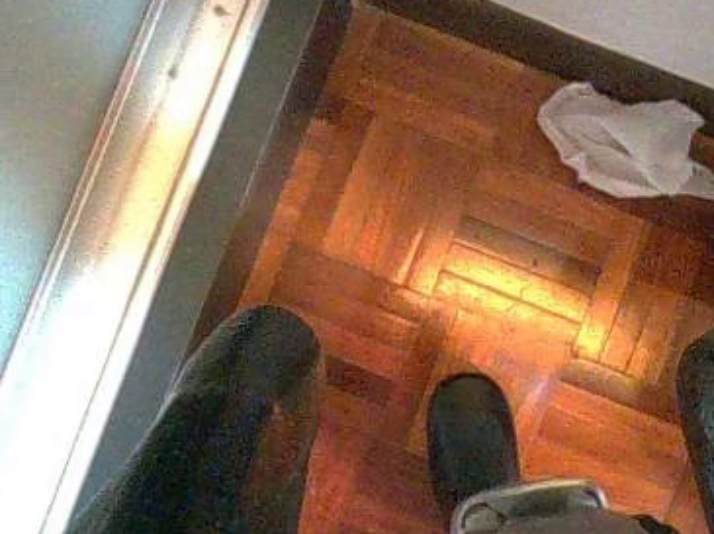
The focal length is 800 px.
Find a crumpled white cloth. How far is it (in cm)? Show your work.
Pixel: (630, 143)
Endpoints: (623, 197), (642, 101)
Size in pixels = √((642 − 623)² + (197 − 101)²) = 98 px
Physical size ≈ 8.1 cm
Distance = focal length × physical size / size in pixels = 800 × 8.1 / 98 = 66.1 cm
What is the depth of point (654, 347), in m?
0.675
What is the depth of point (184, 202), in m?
0.588
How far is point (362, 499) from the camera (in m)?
0.673
